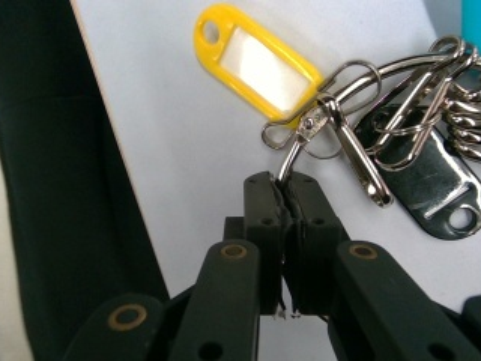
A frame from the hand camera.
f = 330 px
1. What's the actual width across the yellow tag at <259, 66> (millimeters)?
20 millimeters.
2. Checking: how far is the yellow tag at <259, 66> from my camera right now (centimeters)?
10.4 centimeters.
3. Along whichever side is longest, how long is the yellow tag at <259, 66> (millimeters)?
44 millimeters.
